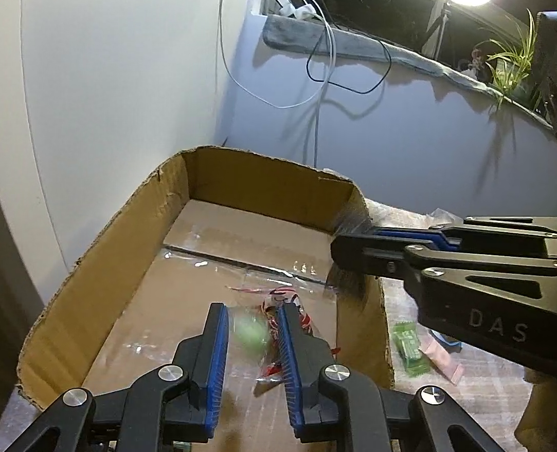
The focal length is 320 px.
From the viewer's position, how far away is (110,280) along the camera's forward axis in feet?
0.585

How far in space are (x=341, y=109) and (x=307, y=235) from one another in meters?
0.504

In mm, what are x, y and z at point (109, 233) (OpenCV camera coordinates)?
(-104, 4, 175)

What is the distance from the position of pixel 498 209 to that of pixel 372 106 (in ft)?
1.680

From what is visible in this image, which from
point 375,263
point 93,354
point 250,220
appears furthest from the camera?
point 250,220

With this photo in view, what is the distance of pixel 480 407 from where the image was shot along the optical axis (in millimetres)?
184

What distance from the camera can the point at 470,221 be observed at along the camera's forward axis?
0.146 meters

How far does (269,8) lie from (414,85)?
421 millimetres

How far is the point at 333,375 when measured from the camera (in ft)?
0.252

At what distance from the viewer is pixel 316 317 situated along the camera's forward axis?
9.03 inches

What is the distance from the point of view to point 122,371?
6.28 inches

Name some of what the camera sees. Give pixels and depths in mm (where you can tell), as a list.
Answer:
- green candy (411, 347): 222 mm
- red-wrapped snack (283, 297)
- open cardboard box (94, 265): 161 mm

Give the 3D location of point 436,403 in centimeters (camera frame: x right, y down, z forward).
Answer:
(4.1, 4.4, 6.3)

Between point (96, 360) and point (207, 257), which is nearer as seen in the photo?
point (96, 360)

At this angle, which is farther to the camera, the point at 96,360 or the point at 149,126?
the point at 149,126

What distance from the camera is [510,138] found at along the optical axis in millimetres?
669

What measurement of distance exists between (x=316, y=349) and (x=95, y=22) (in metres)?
0.232

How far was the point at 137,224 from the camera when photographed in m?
0.212
